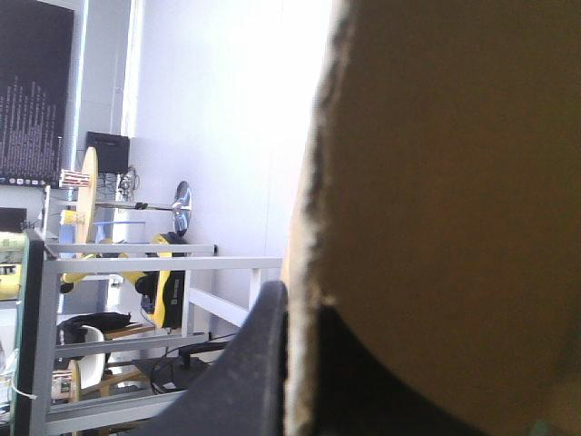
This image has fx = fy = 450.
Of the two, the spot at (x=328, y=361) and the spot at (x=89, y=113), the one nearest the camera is the spot at (x=328, y=361).
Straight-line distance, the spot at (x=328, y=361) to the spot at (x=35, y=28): 4.10 meters.
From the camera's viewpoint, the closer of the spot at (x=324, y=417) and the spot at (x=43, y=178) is the spot at (x=324, y=417).
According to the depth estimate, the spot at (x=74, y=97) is 3.64 meters from the camera.
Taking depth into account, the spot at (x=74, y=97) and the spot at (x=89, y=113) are 0.16 meters apart.
